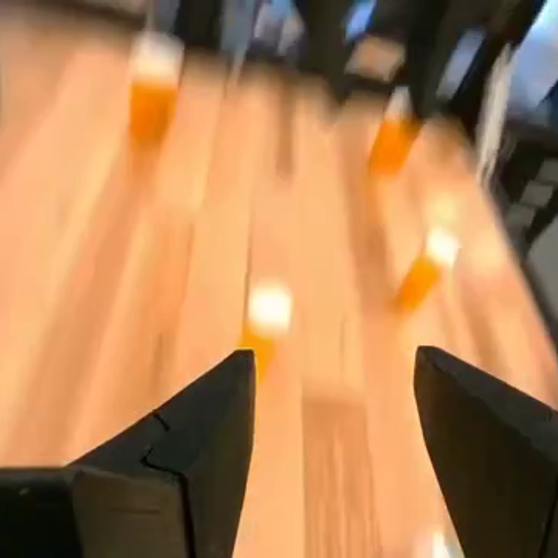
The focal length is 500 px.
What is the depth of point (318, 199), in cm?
49.3
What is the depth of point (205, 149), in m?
0.496
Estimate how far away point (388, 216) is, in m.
0.508
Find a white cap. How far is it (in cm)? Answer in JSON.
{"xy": [165, 64], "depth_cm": 45.4}
